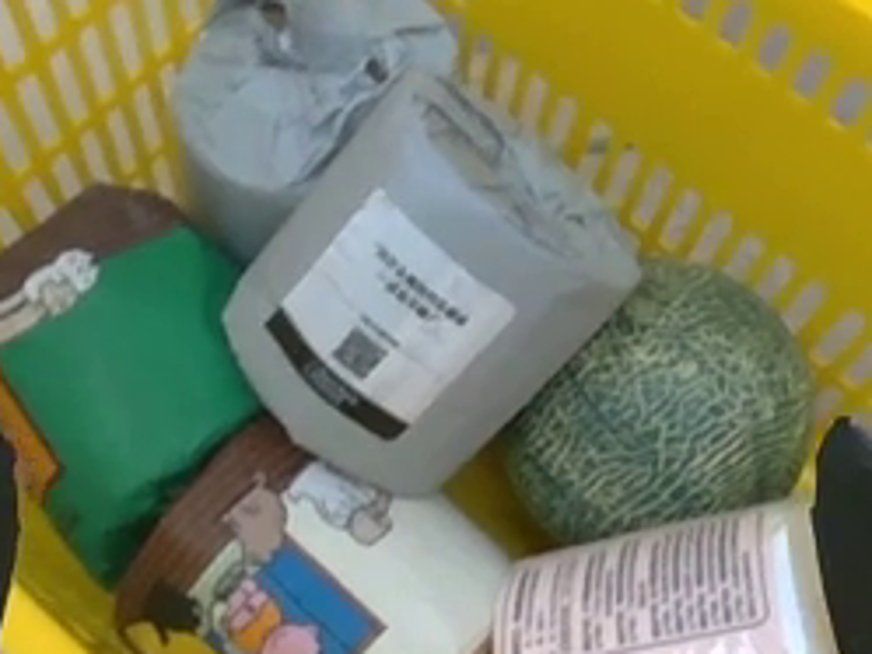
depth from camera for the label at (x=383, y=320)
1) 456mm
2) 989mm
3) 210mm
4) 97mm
1
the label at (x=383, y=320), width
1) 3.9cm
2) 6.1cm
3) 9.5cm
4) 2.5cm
2
